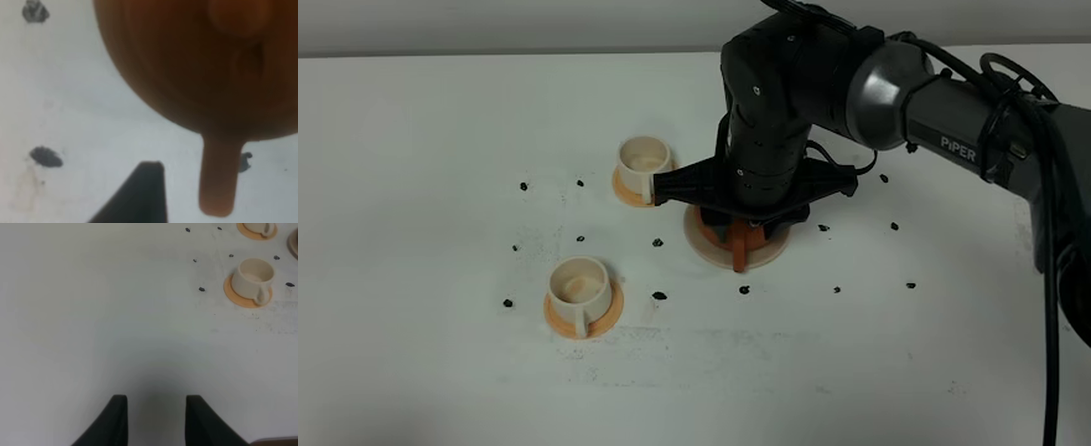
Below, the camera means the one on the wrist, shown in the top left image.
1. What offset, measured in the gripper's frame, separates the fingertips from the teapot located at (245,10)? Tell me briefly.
0.5cm to the right, 4.5cm up and 0.2cm forward in the hand's frame.
